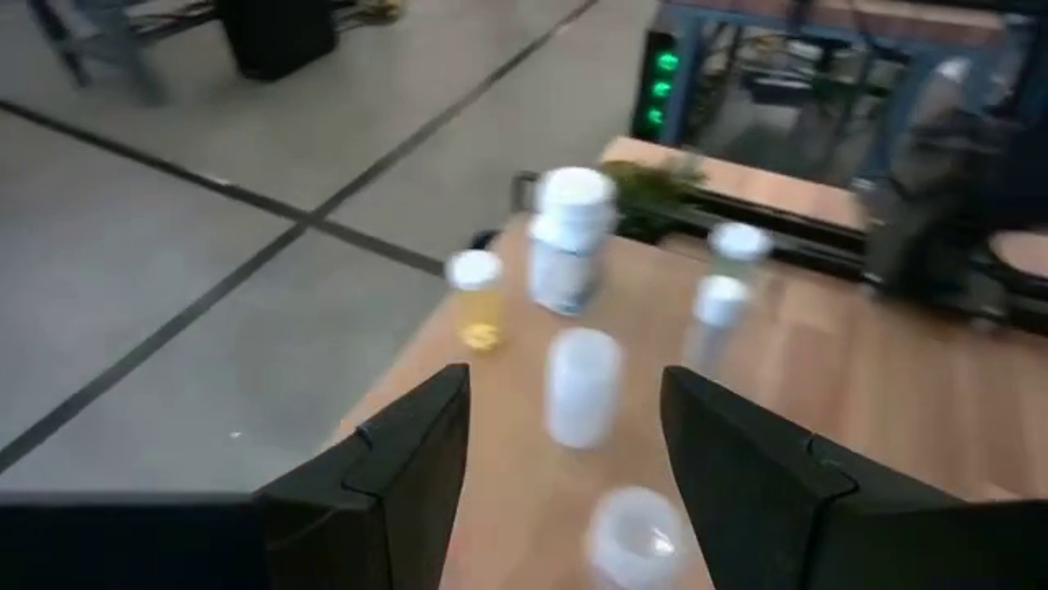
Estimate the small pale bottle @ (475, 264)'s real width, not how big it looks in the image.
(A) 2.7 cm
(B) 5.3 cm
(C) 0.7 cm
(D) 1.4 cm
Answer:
(A)
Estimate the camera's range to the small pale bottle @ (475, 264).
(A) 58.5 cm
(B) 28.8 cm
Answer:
(B)
